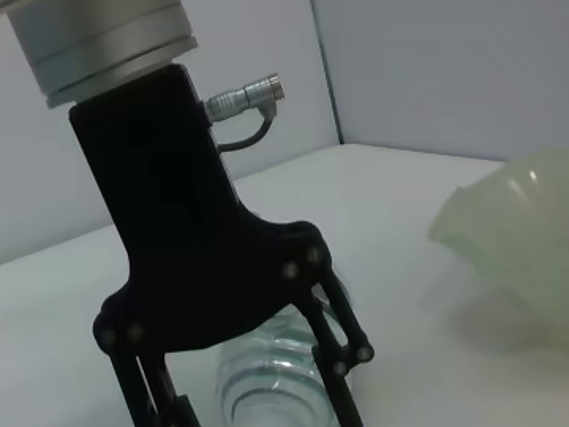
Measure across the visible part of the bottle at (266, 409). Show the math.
Physical size ≈ 4.4 cm
Edges: (222, 415), (328, 403)
Apparent size = √((328 - 222)² + (415 - 403)²) = 107 px
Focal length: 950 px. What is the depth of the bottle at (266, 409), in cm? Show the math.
Distance from the camera = focal length × physical size / apparent size = 950 × 4.4 / 107 = 39.1 cm
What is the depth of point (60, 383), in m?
0.573
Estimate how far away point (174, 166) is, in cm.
31.9
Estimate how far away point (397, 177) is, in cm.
80.7
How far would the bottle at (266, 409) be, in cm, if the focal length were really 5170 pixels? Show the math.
Distance from the camera = focal length × physical size / apparent size = 5170 × 4.4 / 107 = 212.6 cm
